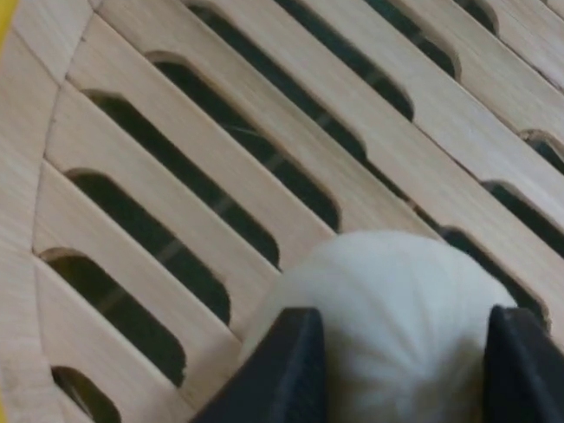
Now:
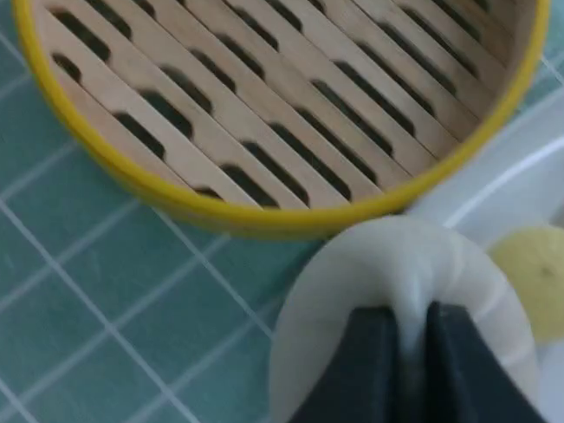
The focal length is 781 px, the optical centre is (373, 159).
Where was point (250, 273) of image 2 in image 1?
out of view
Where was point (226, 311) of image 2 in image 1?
out of view
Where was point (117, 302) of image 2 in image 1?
out of view
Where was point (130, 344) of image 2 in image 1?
out of view
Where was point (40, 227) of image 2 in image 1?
out of view
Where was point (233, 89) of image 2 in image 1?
hidden
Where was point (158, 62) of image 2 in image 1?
hidden
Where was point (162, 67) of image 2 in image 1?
hidden
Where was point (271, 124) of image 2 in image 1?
out of view
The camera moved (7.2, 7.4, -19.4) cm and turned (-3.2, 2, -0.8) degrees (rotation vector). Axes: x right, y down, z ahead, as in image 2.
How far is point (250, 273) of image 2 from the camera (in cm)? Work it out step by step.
In image 1: out of view, so can't triangulate
Depth ≈ 36.2 cm
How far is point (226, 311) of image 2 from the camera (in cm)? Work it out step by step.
In image 1: out of view, so can't triangulate
Depth ≈ 35.7 cm
